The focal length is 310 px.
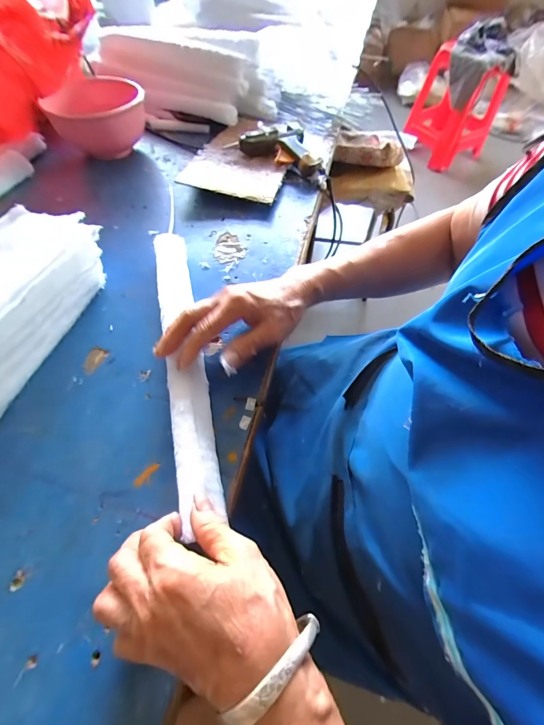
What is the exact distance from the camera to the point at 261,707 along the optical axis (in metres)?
0.136

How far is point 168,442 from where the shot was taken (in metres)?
0.270

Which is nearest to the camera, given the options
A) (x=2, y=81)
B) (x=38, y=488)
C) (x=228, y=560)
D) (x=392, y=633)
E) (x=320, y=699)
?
(x=320, y=699)

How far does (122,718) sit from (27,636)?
81 millimetres

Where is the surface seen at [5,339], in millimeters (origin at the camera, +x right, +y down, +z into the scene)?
(-247, -21, 285)

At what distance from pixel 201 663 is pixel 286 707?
0.141 feet

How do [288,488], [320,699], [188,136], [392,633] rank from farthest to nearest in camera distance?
[188,136] → [288,488] → [392,633] → [320,699]

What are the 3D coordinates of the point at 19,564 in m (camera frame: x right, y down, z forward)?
(-0.182, 0.146, 0.221)

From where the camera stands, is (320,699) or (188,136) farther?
(188,136)

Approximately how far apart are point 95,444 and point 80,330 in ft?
0.441

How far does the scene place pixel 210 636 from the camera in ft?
0.489

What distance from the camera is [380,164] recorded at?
853mm

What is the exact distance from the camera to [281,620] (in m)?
0.155

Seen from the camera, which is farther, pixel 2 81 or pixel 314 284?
pixel 2 81

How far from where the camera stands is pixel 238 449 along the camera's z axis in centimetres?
26.7

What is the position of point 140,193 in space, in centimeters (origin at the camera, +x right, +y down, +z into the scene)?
(-20.2, -26.0, 47.0)

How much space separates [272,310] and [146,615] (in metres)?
0.222

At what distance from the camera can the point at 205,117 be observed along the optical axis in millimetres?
561

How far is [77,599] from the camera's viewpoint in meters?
0.212

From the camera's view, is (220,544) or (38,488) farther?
(38,488)

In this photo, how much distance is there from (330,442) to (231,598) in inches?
7.39

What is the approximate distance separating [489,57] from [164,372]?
6.601ft

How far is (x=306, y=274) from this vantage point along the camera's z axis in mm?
312
